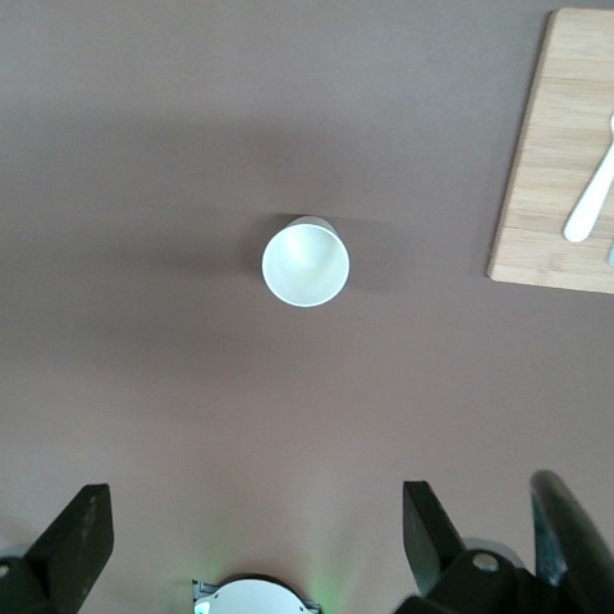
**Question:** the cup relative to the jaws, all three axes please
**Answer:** right 3.3 centimetres, then up 5.1 centimetres, then forward 30.6 centimetres

